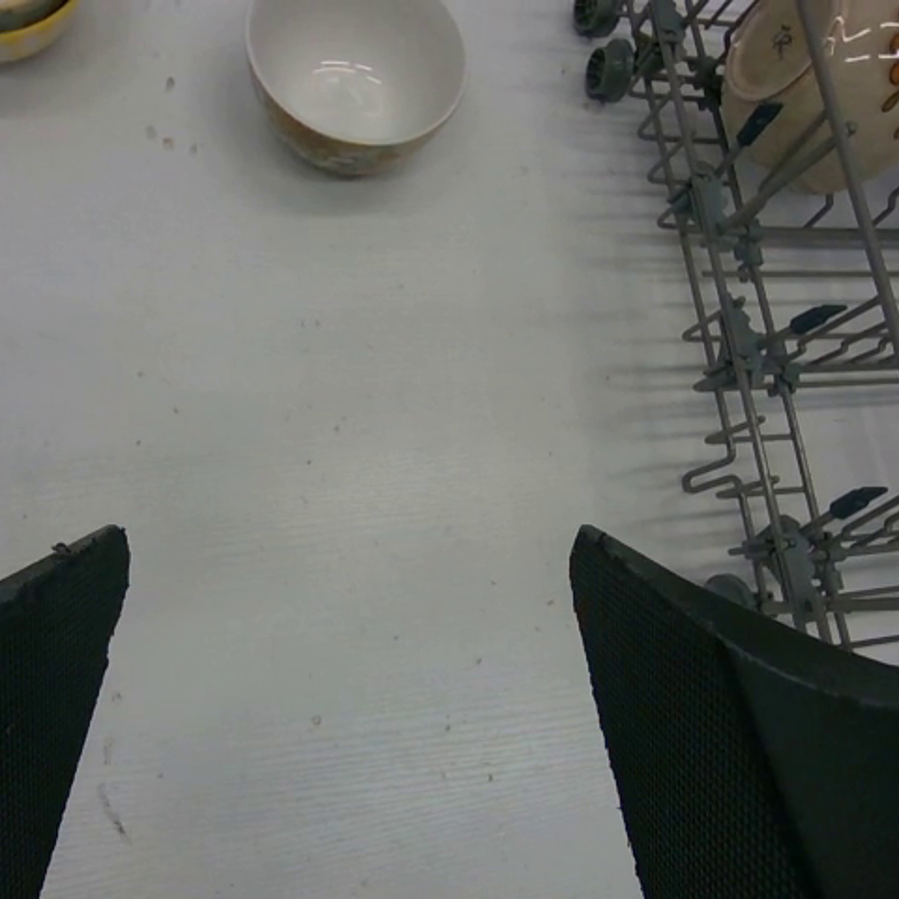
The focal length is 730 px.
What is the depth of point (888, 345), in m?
0.46
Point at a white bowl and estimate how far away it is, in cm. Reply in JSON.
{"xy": [358, 79], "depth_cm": 42.7}
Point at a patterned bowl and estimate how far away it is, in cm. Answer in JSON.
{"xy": [896, 51], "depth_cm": 33.4}
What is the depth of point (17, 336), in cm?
35.5
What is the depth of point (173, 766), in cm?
32.8
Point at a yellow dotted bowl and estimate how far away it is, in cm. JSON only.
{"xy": [14, 45], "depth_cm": 34.5}
